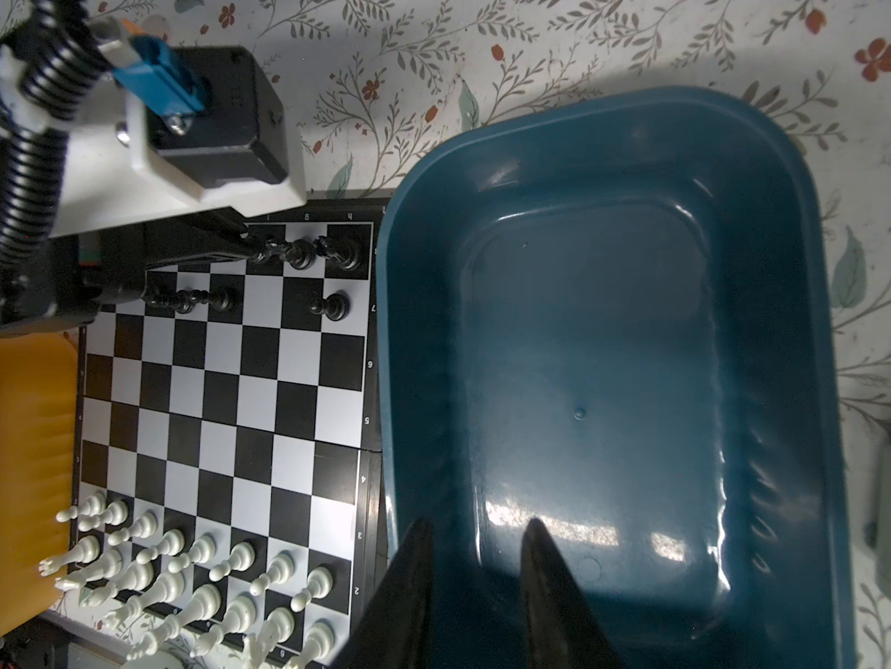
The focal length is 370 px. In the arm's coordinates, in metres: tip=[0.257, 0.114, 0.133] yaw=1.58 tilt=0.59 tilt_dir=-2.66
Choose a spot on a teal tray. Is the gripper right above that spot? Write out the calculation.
Teal tray: at (599, 347)
Going straight down, the gripper lands at: (537, 433)
Gap right in the image ~ 0.034 m
Gap up in the image ~ 0.044 m
Image right, in the arm's axes = (cos(yaw), sin(yaw)) = (cos(1.58), sin(1.58)) = (-0.009, 1.000)
Image up, in the arm's axes = (-sin(yaw), cos(yaw)) = (-1.000, -0.009)
Move = gap right * image right + gap up * image up = 0.034 * (-0.009, 1.000) + 0.044 * (-1.000, -0.009) = (-0.044, 0.034) m
Goal = tip + move = (0.257, 0.114) + (-0.044, 0.034) = (0.213, 0.148) m
Length of the move = sqrt((-0.044)**2 + 0.034**2) = 0.056 m
Lined up (within 0.02 m)? 0.056 >= 0.02, so no
